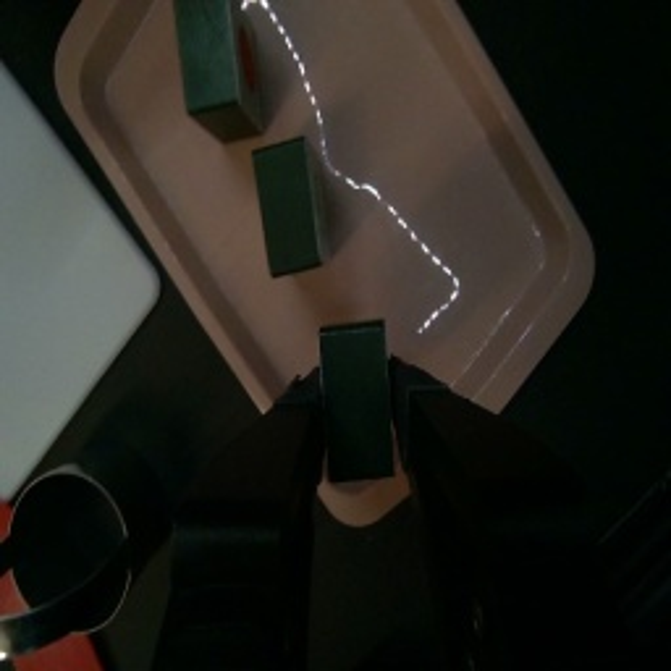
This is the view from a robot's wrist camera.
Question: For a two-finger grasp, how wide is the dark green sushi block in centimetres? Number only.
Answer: 1.9

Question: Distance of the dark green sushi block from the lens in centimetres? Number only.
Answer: 12.3

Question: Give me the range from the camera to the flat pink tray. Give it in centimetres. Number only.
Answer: 18.5

